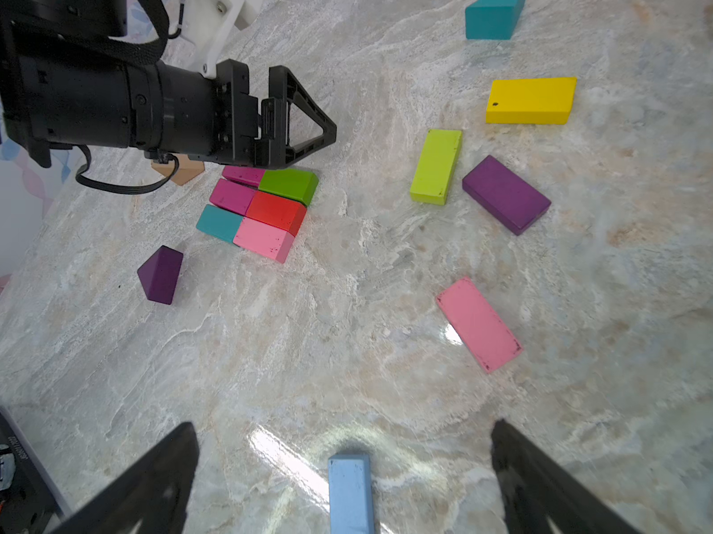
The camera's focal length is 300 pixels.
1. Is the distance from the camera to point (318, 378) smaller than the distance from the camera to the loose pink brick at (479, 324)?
No
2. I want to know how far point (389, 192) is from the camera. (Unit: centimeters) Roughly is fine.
28 cm
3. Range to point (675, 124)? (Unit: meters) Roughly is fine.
0.22 m
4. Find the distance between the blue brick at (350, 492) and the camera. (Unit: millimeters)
211 mm
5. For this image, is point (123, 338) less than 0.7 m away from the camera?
Yes
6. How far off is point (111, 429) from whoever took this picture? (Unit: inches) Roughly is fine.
12 in
